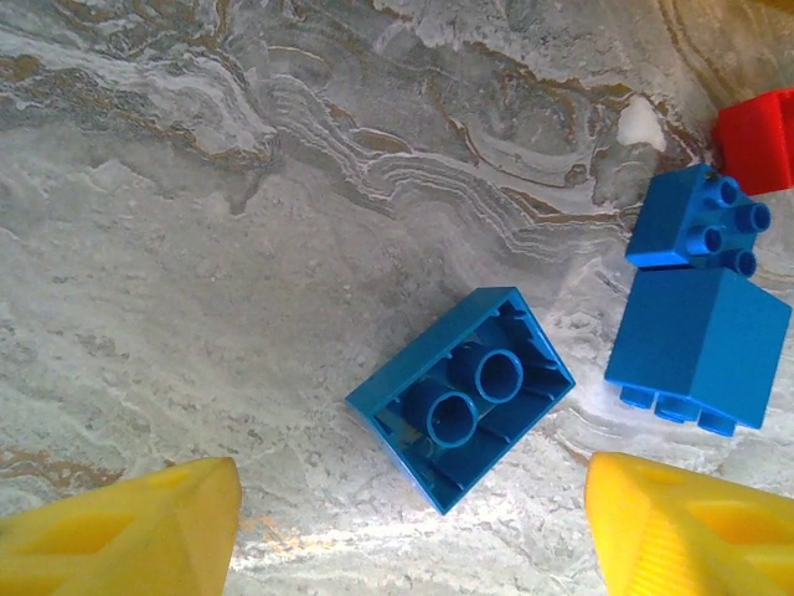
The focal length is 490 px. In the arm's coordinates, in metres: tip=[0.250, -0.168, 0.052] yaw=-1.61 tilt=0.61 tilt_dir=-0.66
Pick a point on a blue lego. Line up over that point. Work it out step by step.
Blue lego: pixel (473, 384)
Spot straight below the gripper: (354, 436)
Error right in the picture ≈ 0.023 m
Error up in the picture ≈ 0.015 m
Picture right, in the arm's axes = (cos(yaw), sin(yaw)) = (cos(-1.61), sin(-1.61)) = (-0.039, -0.999)
Picture up, in the arm's axes = (-sin(yaw), cos(yaw)) = (0.999, -0.039)
Move = error right * picture right + error up * picture up = 0.023 * (-0.039, -0.999) + 0.015 * (0.999, -0.039) = (0.014, -0.024) m
New position = tip + move = (0.250, -0.168) + (0.014, -0.024) = (0.264, -0.192) m
Length of the move = sqrt(0.014^2 + (-0.024)^2) = 0.028 m
Lined up to begin with (within 0.02 m)? 0.028 >= 0.02, so no
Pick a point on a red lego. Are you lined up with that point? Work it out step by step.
Red lego: pixel (753, 130)
Spot straight below the gripper: (354, 436)
Error right in the picture ≈ 0.131 m
Error up in the picture ≈ 0.093 m
Picture right, in the arm's axes = (cos(yaw), sin(yaw)) = (cos(-1.61), sin(-1.61)) = (-0.039, -0.999)
Picture up, in the arm's axes = (-sin(yaw), cos(yaw)) = (0.999, -0.039)
Move = error right * picture right + error up * picture up = 0.131 * (-0.039, -0.999) + 0.093 * (0.999, -0.039) = (0.088, -0.134) m
New position = tip + move = (0.250, -0.168) + (0.088, -0.134) = (0.338, -0.302) m
Length of the move = sqrt(0.088^2 + (-0.134)^2) = 0.160 m
Lined up (within 0.02 m)? 0.160 >= 0.02, so no
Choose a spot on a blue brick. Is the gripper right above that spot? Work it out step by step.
Blue brick: pixel (699, 220)
Spot straight below the gripper: (354, 436)
Error right in the picture ≈ 0.102 m
Error up in the picture ≈ 0.060 m
Picture right, in the arm's axes = (cos(yaw), sin(yaw)) = (cos(-1.61), sin(-1.61)) = (-0.039, -0.999)
Picture up, in the arm's axes = (-sin(yaw), cos(yaw)) = (0.999, -0.039)
Move = error right * picture right + error up * picture up = 0.102 * (-0.039, -0.999) + 0.060 * (0.999, -0.039) = (0.056, -0.104) m
New position = tip + move = (0.250, -0.168) + (0.056, -0.104) = (0.306, -0.272) m
Length of the move = sqrt(0.056^2 + (-0.104)^2) = 0.118 m
Lined up (within 0.02 m)? 0.118 >= 0.02, so no
